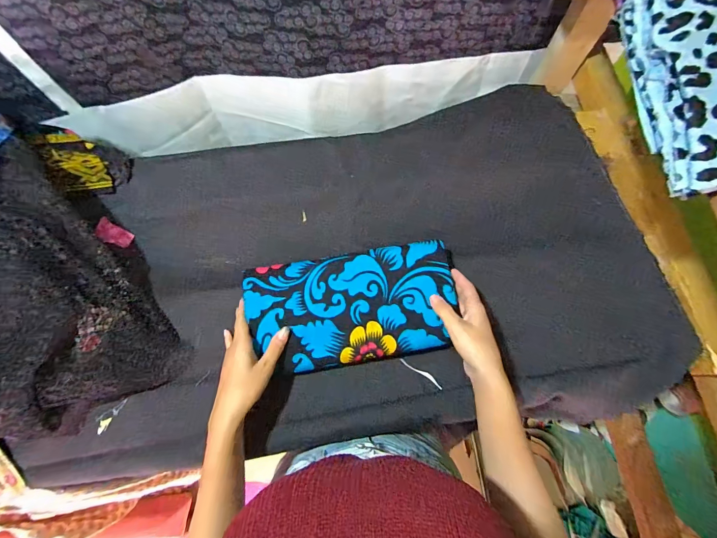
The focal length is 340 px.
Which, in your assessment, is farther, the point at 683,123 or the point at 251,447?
the point at 251,447

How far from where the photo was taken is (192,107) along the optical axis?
2.406 feet

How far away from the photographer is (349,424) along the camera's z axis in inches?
18.12

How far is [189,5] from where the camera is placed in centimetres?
53.9

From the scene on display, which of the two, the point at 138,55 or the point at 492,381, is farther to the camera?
the point at 138,55

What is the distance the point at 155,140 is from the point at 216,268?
1.384 ft

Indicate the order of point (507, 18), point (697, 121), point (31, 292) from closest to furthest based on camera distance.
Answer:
point (697, 121) < point (31, 292) < point (507, 18)

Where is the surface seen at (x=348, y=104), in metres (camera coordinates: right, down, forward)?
(-0.021, -0.355, 0.739)

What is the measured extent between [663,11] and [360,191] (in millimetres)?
378

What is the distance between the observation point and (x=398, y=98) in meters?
0.742

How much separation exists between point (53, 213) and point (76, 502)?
1.361 ft

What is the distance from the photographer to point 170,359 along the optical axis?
18.12 inches

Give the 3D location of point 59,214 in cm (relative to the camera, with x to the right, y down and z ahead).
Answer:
(-38.5, -6.9, 43.4)

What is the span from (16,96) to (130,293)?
1.434 ft

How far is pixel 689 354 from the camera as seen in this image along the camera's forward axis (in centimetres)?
45.5

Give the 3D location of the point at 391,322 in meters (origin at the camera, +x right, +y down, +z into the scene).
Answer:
(0.043, 0.071, 0.442)

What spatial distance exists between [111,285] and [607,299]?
70.2cm

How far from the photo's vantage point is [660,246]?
516 mm

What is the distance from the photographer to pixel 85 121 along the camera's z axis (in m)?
0.650

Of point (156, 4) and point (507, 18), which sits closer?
point (156, 4)

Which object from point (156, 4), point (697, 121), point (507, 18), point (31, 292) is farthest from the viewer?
point (507, 18)

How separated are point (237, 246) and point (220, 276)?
5.6 cm

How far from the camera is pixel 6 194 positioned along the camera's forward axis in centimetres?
41.4
